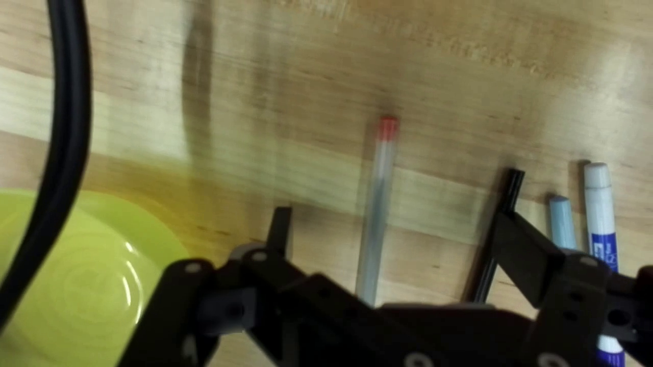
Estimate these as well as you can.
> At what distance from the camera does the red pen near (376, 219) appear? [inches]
Its depth is about 7in.
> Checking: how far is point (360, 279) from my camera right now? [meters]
About 0.18m from the camera.
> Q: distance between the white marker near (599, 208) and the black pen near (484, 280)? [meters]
I get 0.06m.
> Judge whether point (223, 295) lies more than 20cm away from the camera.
no
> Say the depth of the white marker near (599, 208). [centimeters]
That's 16cm.
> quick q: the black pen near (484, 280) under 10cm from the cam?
no
